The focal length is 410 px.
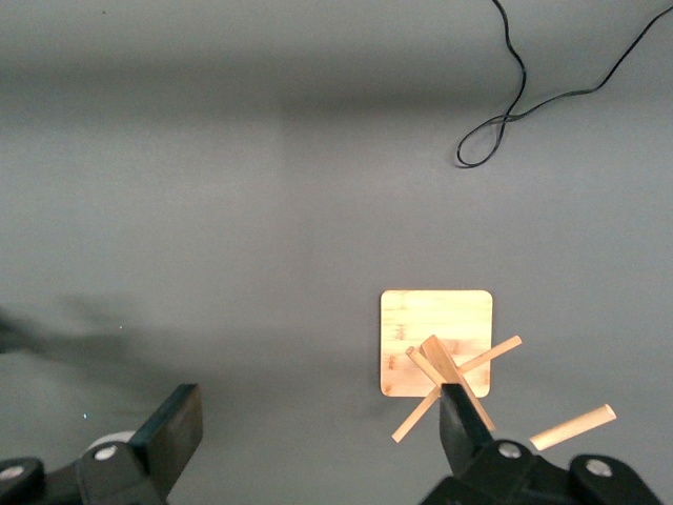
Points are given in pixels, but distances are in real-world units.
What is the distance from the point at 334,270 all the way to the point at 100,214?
36.8cm

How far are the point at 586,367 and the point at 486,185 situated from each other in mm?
307

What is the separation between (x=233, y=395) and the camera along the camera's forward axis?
2.060 feet

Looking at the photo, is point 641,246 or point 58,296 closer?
point 641,246

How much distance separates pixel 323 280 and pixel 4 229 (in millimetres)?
502

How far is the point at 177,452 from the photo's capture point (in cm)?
13.0

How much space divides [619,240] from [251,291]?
538mm

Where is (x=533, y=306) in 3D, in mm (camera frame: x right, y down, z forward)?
(283, 77, 590)

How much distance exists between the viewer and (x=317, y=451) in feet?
2.063

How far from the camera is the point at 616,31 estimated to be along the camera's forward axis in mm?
551

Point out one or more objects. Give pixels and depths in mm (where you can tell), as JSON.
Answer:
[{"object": "cable", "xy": [505, 117]}, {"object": "rack", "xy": [434, 341], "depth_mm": 569}]

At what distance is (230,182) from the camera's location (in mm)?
599

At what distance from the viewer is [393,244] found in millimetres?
593

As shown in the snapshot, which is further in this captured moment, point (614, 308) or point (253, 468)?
point (253, 468)

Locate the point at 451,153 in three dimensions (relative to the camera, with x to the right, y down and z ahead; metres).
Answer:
(0.160, -0.144, 0.578)

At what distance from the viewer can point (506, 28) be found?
1.828ft

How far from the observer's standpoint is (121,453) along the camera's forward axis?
4.13 inches
